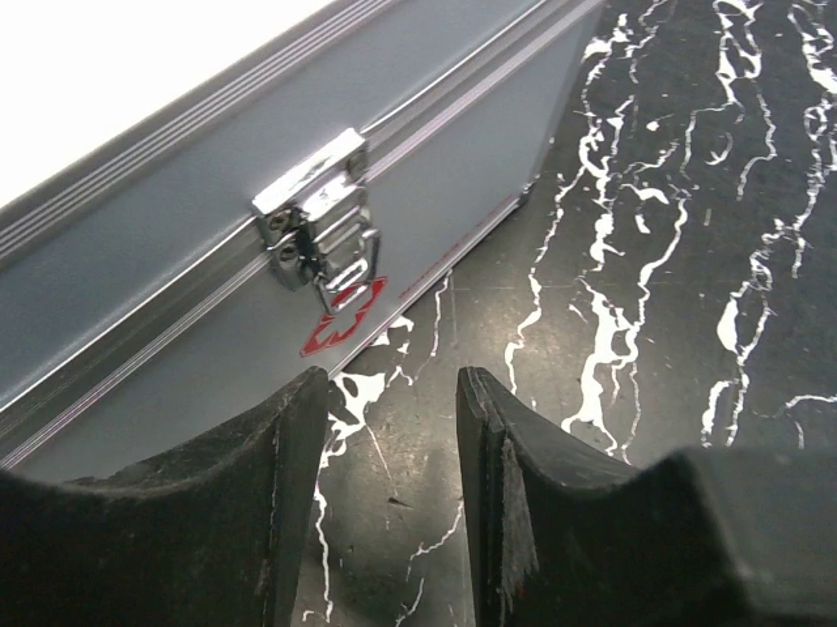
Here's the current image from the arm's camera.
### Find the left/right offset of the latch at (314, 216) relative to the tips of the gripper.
1.5 cm to the left.

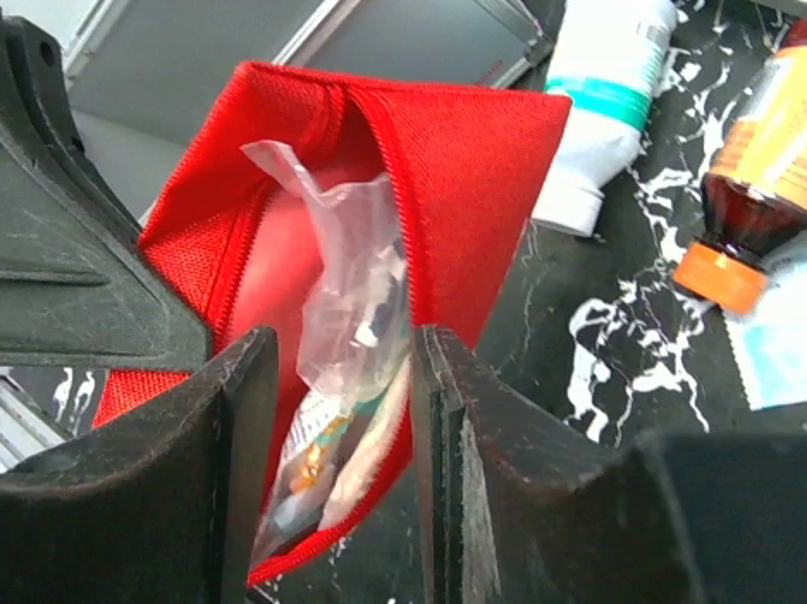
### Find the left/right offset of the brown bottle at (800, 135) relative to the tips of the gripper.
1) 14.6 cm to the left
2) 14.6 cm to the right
2

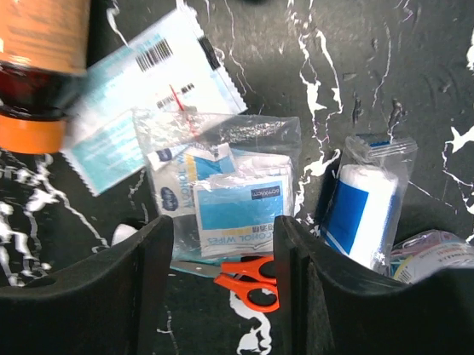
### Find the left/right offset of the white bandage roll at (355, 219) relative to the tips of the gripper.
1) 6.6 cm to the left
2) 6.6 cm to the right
2

